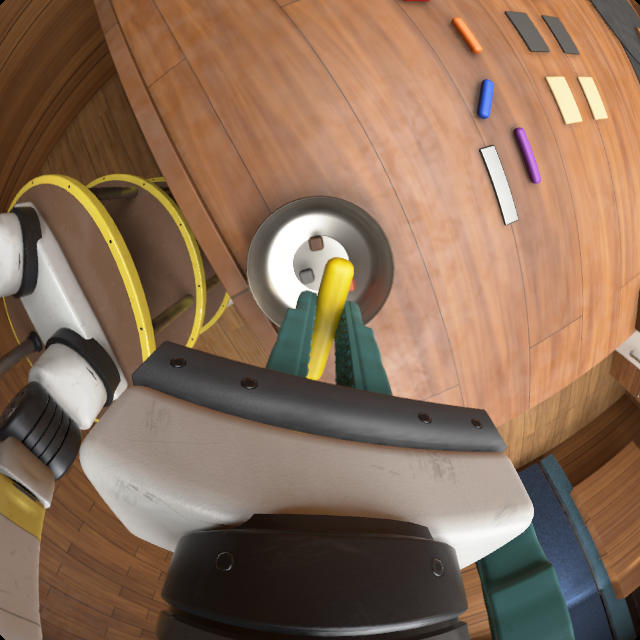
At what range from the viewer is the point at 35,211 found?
254 millimetres

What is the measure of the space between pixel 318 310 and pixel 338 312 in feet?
0.041

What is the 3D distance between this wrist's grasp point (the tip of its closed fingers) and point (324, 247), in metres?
0.184

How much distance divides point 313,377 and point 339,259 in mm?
83

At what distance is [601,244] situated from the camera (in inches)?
12.07

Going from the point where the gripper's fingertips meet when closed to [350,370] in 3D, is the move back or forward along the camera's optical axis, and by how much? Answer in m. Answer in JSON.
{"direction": "back", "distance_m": 0.075}

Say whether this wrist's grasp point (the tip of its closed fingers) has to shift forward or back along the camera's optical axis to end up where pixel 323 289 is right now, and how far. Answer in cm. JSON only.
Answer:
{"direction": "back", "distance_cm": 2.3}

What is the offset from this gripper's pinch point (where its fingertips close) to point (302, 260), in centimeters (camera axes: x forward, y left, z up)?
(16.9, 2.7, 7.4)

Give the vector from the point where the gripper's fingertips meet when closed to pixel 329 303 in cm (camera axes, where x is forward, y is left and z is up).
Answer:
(-2.2, -0.2, 0.4)

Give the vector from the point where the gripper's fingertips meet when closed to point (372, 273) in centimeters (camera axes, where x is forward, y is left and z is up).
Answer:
(16.1, -6.5, 5.5)

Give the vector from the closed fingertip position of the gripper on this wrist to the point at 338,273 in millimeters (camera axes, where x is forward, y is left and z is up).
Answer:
(-30, -7, 21)

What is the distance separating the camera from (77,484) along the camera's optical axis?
979 millimetres

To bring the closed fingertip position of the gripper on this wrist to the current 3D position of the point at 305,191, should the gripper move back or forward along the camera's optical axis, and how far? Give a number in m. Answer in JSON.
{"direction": "forward", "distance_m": 0.137}

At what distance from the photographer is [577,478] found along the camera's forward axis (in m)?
1.371

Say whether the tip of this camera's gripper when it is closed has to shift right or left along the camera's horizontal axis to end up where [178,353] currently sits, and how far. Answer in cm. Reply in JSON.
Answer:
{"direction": "left", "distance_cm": 4.4}

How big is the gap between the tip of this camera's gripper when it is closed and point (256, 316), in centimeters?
22.1

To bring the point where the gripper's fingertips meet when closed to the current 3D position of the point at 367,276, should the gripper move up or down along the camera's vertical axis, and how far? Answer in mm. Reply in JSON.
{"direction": "up", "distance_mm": 52}

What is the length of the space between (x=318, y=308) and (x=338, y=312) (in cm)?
1.3

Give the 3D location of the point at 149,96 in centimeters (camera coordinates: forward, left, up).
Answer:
(24.8, 25.6, 33.5)

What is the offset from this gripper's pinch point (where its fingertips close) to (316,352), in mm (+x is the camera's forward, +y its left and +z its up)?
(-7, 6, -27)
